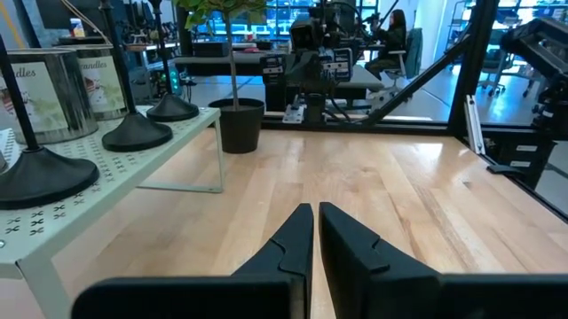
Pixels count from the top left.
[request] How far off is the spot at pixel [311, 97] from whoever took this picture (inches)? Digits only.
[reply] 30
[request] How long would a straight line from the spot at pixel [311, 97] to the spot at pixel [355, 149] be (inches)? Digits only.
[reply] 8
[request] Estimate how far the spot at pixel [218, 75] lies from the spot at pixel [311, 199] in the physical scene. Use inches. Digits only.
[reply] 33
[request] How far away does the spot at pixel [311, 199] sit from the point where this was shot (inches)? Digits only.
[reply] 18
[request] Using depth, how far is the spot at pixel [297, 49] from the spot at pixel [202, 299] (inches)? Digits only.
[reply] 22
